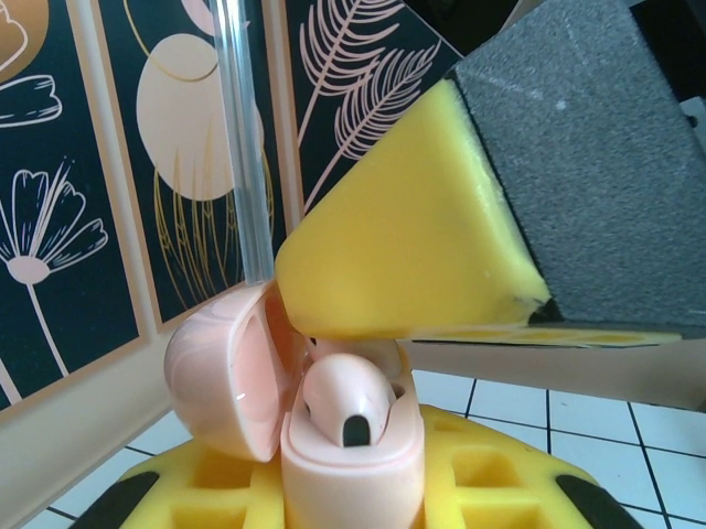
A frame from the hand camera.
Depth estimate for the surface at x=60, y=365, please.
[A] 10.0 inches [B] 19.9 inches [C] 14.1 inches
B
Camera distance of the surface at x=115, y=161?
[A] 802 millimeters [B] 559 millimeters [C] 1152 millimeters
B
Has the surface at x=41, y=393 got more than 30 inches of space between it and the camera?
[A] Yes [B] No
B
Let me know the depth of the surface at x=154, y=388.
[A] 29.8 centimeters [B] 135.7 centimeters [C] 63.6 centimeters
C
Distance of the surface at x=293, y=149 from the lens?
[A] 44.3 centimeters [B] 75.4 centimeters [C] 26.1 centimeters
B
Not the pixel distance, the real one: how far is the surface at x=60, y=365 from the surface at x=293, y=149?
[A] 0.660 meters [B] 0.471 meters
B
